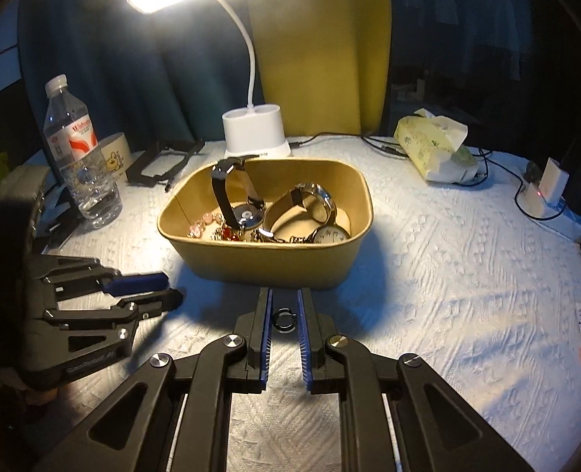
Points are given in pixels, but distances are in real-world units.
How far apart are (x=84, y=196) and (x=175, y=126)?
24.9cm

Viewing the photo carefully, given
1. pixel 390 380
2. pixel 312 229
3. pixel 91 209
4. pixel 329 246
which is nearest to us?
pixel 390 380

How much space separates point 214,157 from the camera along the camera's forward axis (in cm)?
37.2

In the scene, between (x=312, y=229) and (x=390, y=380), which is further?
(x=312, y=229)

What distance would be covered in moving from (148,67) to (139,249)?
1.149 ft

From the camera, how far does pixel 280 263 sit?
0.485ft

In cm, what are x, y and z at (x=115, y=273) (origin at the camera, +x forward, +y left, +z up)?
(15.2, 14.0, -3.1)

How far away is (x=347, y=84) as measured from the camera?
314 mm

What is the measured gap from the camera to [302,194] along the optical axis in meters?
0.21

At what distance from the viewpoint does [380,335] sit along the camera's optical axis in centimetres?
14.5

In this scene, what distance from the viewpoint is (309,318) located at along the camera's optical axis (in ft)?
0.30

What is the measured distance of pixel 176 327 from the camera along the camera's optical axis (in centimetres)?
15.9

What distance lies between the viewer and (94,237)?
0.24 m

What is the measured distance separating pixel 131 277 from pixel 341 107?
38.1cm

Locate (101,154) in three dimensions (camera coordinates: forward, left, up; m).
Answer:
(0.230, 0.253, 0.110)

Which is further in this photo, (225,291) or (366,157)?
(366,157)

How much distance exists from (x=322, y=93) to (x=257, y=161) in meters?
0.21

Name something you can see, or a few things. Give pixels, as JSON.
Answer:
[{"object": "dark ring", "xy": [284, 320]}]
